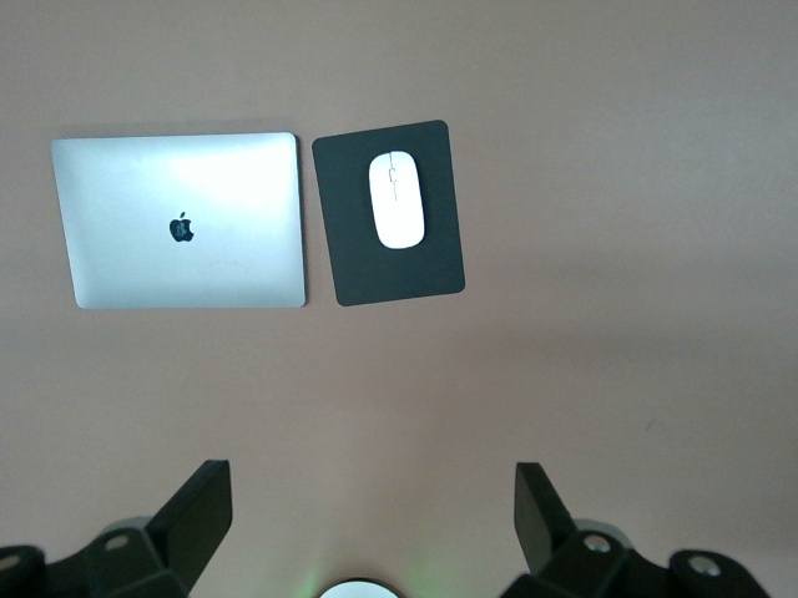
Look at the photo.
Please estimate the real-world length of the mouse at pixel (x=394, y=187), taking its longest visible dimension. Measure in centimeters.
Roughly 11.4 centimeters at its longest.
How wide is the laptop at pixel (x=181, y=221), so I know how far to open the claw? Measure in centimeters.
21.1 centimeters
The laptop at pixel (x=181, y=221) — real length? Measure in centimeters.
It measures roughly 30.4 centimeters.
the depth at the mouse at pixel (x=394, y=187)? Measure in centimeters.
Maybe 56.9 centimeters.
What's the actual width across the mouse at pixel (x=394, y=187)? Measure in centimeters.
My estimate is 5.9 centimeters.
